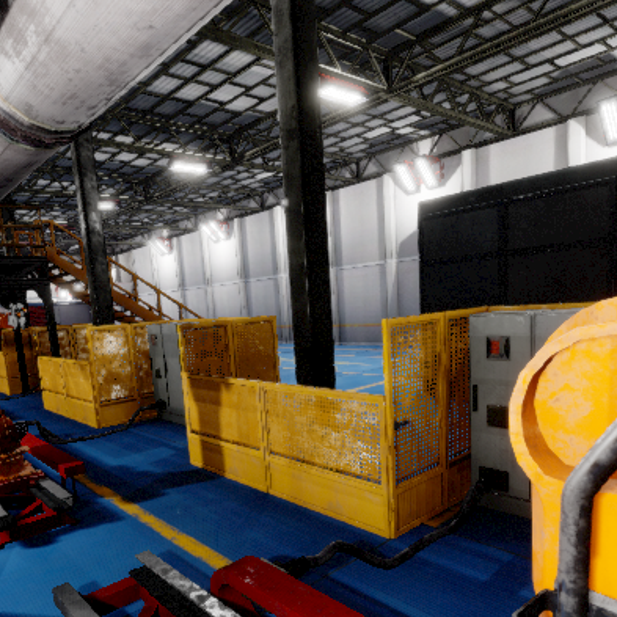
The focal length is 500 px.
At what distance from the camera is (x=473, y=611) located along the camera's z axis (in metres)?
3.67

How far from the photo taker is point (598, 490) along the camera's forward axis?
78 cm

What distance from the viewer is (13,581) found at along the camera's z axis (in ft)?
14.3

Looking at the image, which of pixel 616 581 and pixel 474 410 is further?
pixel 474 410

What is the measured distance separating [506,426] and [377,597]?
2.40 metres

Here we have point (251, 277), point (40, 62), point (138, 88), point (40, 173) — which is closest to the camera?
point (40, 62)

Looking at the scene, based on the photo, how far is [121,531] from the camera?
211 inches

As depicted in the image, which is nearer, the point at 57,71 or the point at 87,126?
the point at 57,71

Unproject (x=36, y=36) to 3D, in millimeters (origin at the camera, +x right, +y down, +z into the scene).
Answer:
(-819, -795, 1604)

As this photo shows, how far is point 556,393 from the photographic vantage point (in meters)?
0.95

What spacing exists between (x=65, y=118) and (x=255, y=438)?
5.17m

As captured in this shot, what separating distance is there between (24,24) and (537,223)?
10299mm

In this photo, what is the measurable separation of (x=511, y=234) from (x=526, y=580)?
26.2ft

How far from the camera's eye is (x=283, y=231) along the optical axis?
99.8 feet

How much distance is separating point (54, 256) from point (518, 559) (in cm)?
1381

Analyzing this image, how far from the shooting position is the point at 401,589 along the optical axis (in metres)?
4.01

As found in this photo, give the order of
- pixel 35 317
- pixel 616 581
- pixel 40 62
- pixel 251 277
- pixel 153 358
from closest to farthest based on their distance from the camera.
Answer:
1. pixel 616 581
2. pixel 40 62
3. pixel 153 358
4. pixel 251 277
5. pixel 35 317

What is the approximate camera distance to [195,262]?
37593 mm

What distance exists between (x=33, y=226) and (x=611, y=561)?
15275mm

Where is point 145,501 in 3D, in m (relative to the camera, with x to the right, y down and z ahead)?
(-2.18, 2.58, 6.25)

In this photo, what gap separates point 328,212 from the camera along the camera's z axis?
2742cm

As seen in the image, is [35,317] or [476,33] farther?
[35,317]

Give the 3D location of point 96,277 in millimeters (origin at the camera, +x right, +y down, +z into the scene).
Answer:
(-5330, -704, 12547)
